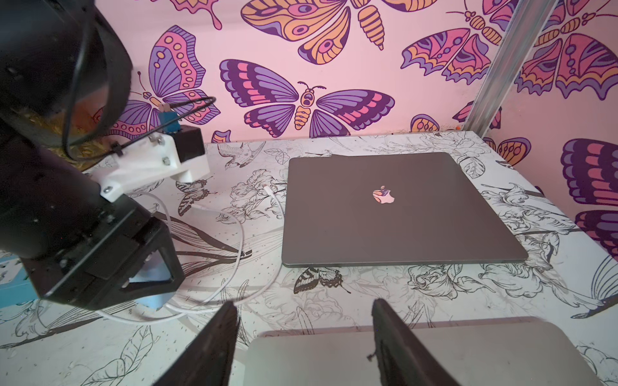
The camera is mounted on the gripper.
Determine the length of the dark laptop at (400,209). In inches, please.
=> 11.9 in.
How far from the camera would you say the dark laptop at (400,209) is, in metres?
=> 0.323 m.
